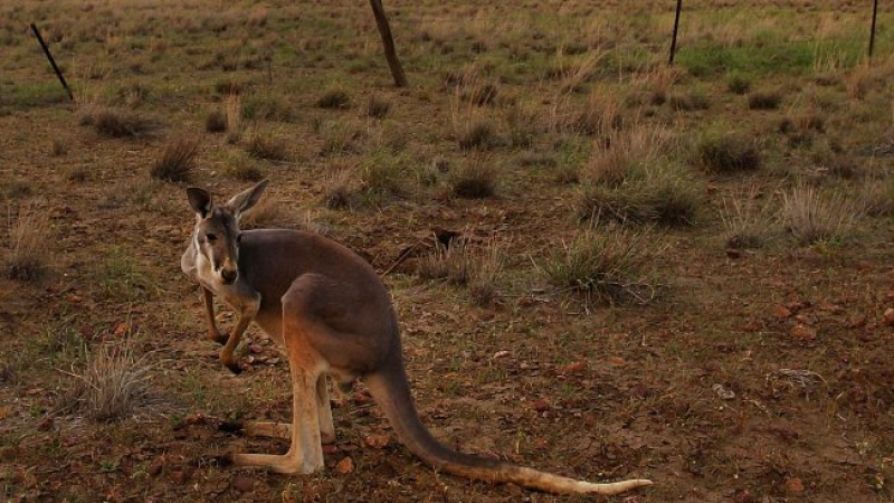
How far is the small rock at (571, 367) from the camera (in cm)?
571.9
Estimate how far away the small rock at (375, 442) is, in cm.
472.3
